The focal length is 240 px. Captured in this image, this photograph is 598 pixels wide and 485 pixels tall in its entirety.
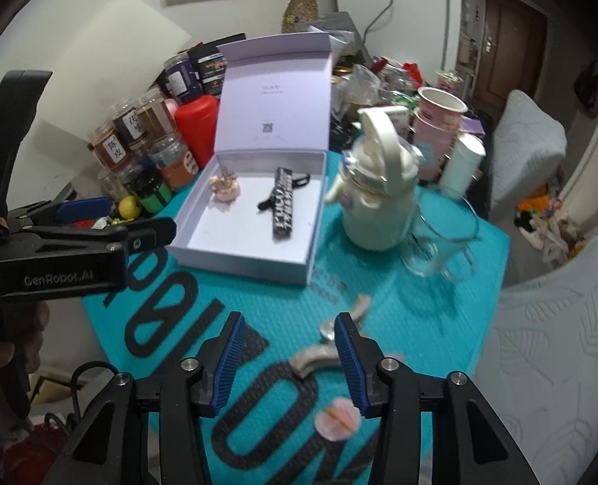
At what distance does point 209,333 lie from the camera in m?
0.306

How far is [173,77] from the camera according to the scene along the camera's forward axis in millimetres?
370

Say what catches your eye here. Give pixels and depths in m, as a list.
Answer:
- flat pink disc (338, 418): 0.222 m

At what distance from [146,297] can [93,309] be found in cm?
15.3

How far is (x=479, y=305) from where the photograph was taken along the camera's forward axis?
0.916ft

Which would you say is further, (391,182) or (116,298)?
(116,298)

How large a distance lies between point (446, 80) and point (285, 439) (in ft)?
3.015

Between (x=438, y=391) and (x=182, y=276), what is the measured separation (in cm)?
38.3

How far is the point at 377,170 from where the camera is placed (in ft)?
0.786

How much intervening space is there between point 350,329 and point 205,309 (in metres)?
0.282

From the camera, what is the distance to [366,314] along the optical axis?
0.977 ft

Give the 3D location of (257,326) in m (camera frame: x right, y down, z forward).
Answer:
(-0.055, 0.112, 0.307)

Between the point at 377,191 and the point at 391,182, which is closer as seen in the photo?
the point at 391,182

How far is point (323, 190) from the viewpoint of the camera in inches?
14.96

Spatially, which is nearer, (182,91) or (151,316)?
(151,316)

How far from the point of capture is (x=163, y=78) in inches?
15.93

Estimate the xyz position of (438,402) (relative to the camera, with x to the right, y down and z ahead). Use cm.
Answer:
(5.0, 5.5, 6.0)

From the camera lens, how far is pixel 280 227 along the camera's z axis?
0.360 m
